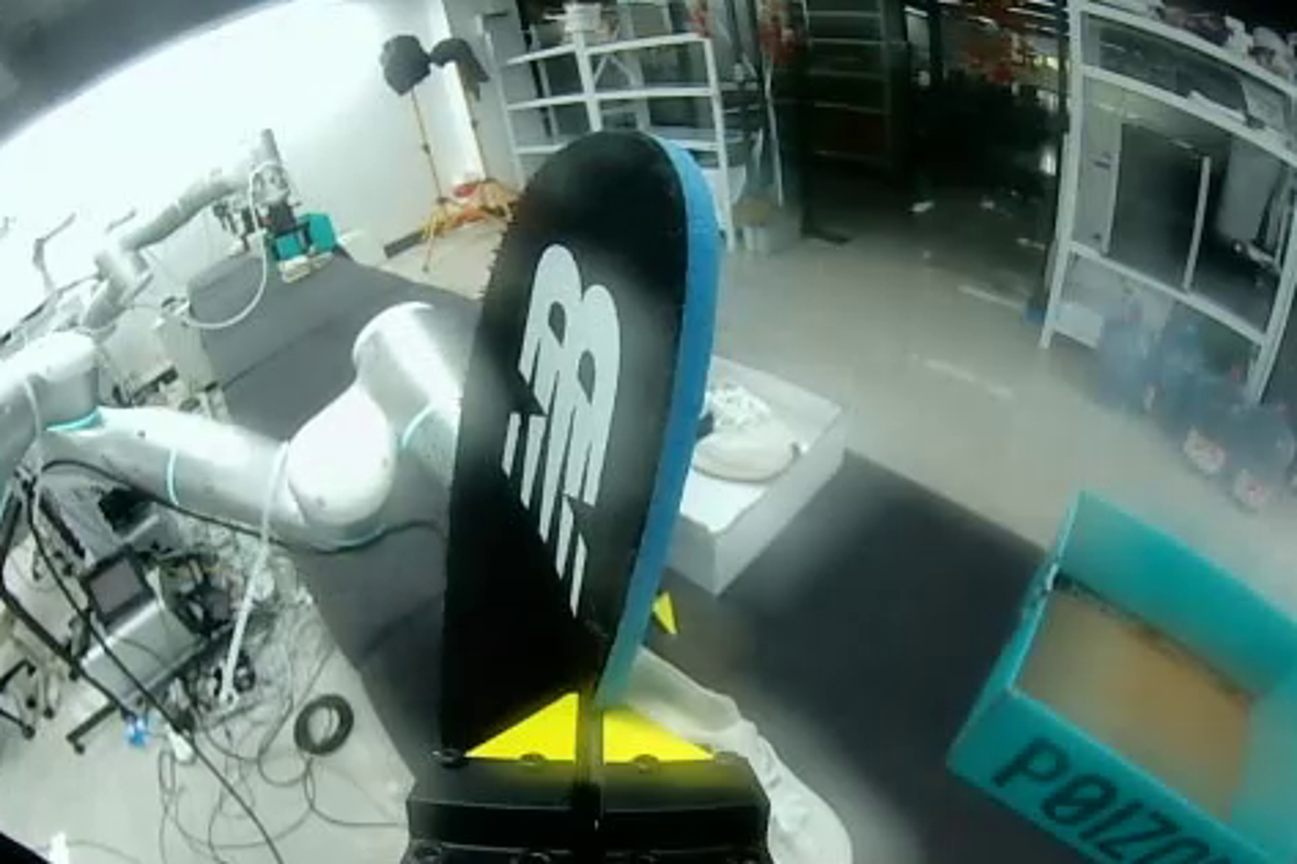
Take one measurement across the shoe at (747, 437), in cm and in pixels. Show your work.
Actual size ~ 12.0 cm
Opposite edges: (738, 482), (757, 396)
Size in the image = sqrt((757 - 738)**2 + (482 - 396)**2) = 88 px
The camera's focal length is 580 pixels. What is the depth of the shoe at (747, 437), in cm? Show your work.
Distance = focal length * actual size / size in the image = 580 * 12.0 / 88 = 79.1 cm
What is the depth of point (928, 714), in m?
0.48
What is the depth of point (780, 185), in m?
3.19
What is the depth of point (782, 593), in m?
0.63
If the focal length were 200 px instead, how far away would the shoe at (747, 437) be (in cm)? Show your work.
Distance = focal length * actual size / size in the image = 200 * 12.0 / 88 = 27.3 cm
